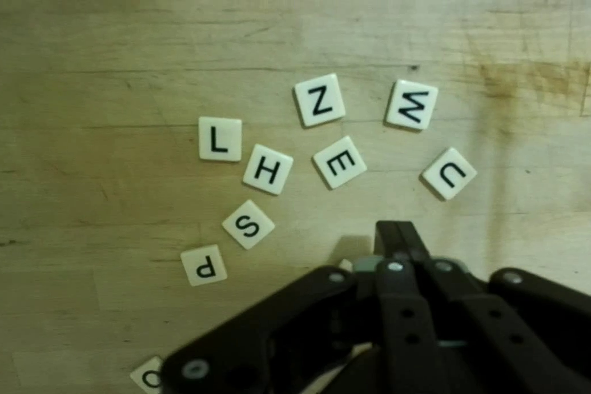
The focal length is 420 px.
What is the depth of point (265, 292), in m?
0.215
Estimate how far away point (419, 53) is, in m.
0.180
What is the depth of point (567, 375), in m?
0.075
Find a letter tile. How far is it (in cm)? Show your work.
Pixel: (340, 162)
Edge pixels: (321, 174), (358, 152)
Span in the image = √((358 - 321)² + (174 - 152)²) = 43 px
Physical span ≈ 2.0 cm
Depth = focal length · physical span / span in the image = 420 · 2.0 / 43 = 19.5 cm
